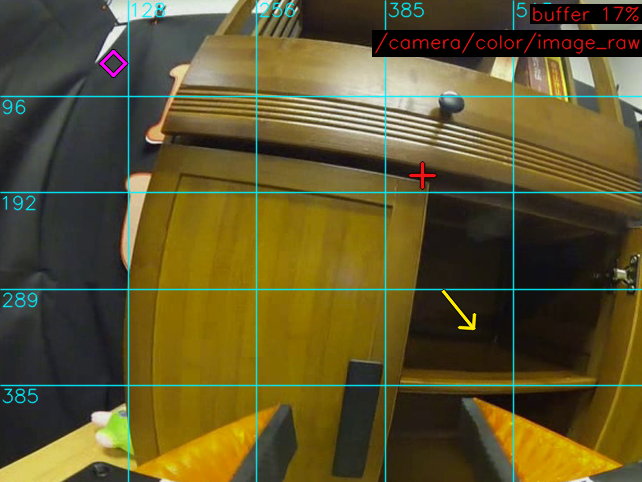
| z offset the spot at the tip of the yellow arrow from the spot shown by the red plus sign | 29.9 cm |
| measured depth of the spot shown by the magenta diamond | 89.1 cm |
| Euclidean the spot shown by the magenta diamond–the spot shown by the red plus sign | 115.9 cm |
